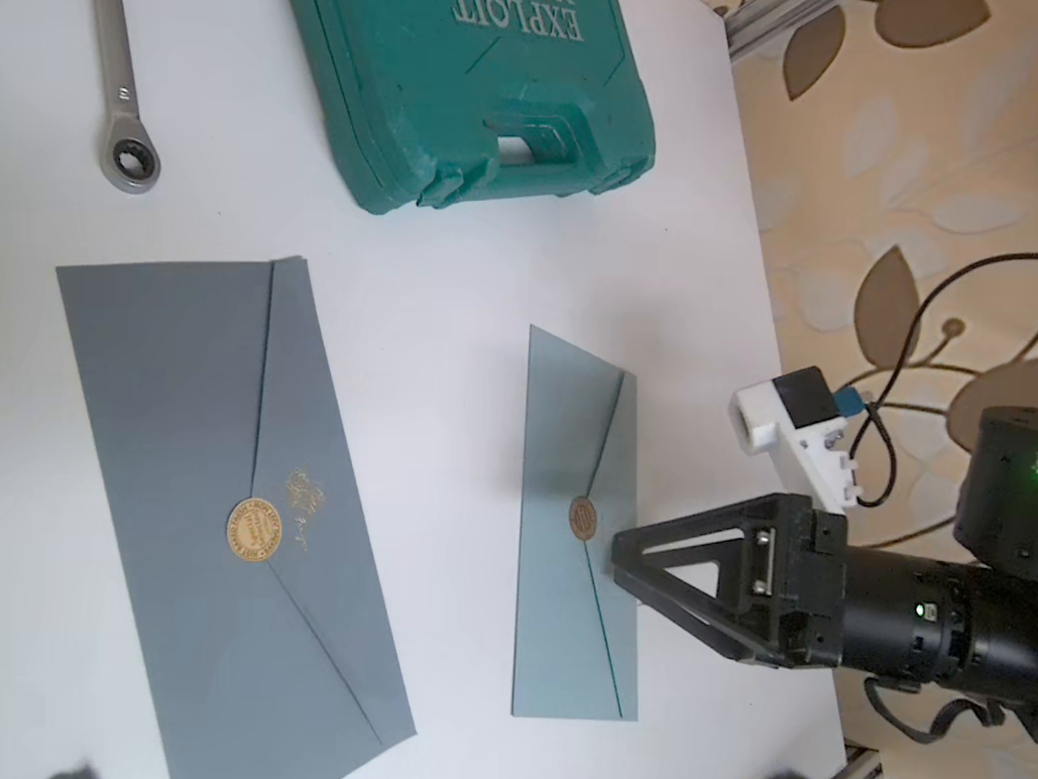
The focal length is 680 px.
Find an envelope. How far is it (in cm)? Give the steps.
Position in the image: (201, 346)
Edges: (123, 569), (363, 515)
Span in pixels = √((363 - 123)² + (569 - 515)²) = 246 px
Real span ≈ 10.7 cm
Depth = focal length × real span / span in pixels = 680 × 10.7 / 246 = 29.6 cm
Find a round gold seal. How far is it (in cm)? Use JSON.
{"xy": [254, 527], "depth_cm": 29.0}
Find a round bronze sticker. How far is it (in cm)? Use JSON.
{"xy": [584, 519], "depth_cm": 43.0}
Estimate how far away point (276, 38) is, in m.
0.340
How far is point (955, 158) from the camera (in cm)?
62.9
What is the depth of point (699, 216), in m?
0.602
